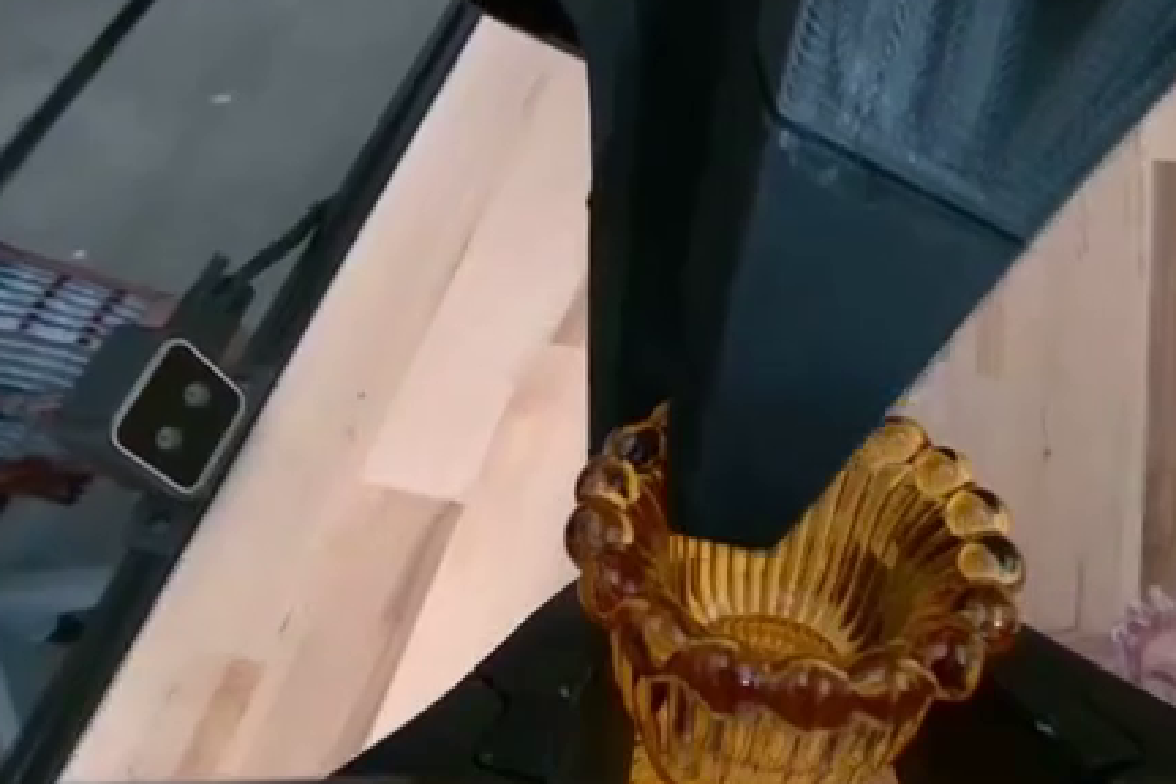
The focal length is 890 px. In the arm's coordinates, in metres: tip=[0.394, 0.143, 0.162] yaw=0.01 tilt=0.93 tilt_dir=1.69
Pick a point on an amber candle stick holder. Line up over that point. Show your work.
Amber candle stick holder: pixel (905, 586)
Where the gripper would land: (767, 596)
Offset right in the picture: about 0.015 m
Offset up in the picture: about -0.007 m
Picture right, in the arm's axes = (cos(yaw), sin(yaw)) = (cos(0.01), sin(0.01)) = (1.000, 0.010)
Picture up, in the arm's axes = (-sin(yaw), cos(yaw)) = (-0.010, 1.000)
Move = offset right * picture right + offset up * picture up = 0.015 * (1.000, 0.010) + (-0.007) * (-0.010, 1.000) = (0.015, -0.007) m
Goal = tip + move = (0.394, 0.143) + (0.015, -0.007) = (0.409, 0.136) m
Distance to move = sqrt(0.015^2 + (-0.007)^2) = 0.017 m
Lined up before moving (within 0.02 m)? 0.017 < 0.02, so yes
